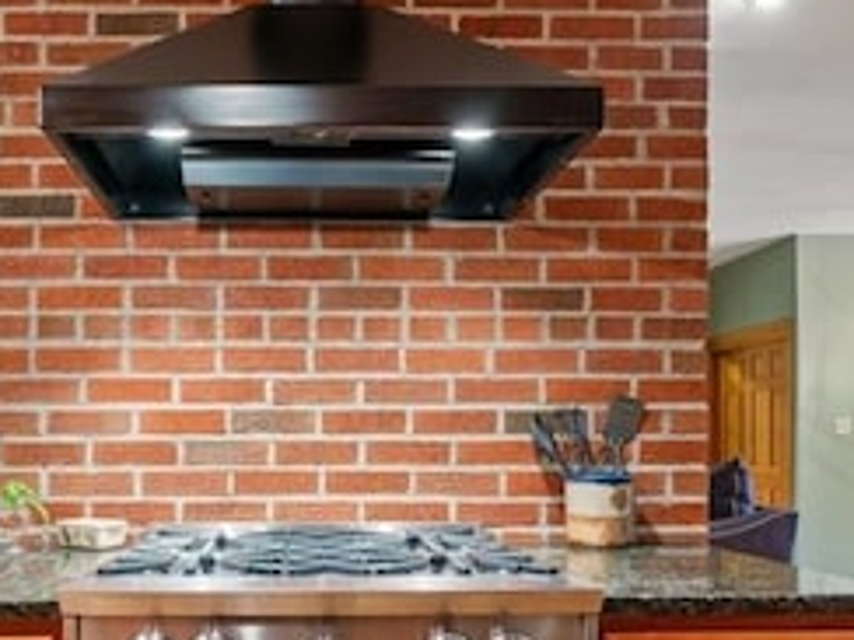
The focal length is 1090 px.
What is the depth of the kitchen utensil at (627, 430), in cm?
232.9
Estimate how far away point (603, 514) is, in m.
2.260
